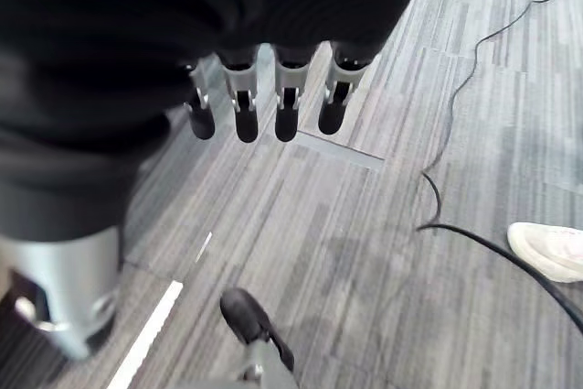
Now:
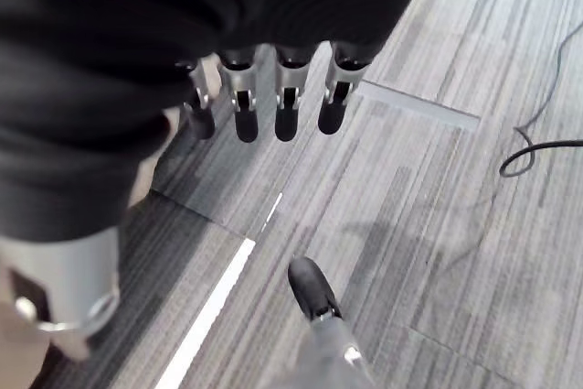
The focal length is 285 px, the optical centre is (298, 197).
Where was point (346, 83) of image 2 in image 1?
on the gripper
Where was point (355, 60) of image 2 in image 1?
on the gripper
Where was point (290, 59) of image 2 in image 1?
on the gripper
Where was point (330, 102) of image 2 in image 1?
on the gripper
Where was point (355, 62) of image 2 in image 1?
on the gripper
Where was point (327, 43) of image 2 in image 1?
on the gripper
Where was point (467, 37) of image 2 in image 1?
on the gripper
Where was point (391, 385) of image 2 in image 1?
out of view
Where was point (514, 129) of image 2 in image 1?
on the gripper
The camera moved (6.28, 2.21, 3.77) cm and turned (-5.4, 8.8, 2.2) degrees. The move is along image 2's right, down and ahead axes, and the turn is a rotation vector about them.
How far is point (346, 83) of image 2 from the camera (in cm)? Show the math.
In image 1: it moves with the camera, so can't triangulate
Depth by eye ≈ 15.7 cm
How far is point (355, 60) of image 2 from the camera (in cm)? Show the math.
In image 1: it moves with the camera, so can't triangulate
Depth by eye ≈ 14.0 cm
